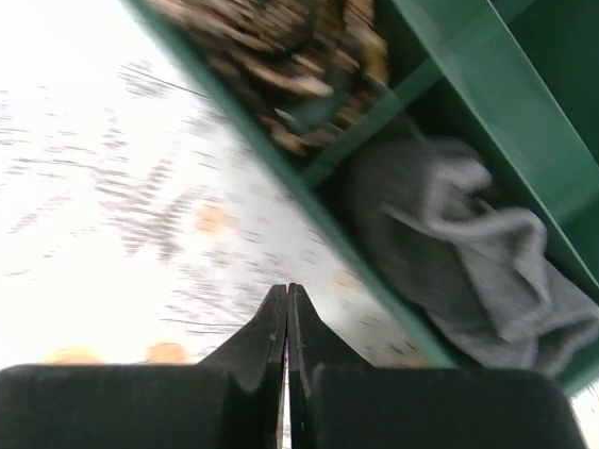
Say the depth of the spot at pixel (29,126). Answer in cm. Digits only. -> 20.1
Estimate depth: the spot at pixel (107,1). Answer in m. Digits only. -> 0.192
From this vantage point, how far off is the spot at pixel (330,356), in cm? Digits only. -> 8.2
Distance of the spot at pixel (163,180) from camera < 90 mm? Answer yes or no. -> No
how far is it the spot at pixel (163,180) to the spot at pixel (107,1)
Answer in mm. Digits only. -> 84
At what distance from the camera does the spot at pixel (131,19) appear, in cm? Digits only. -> 19.4
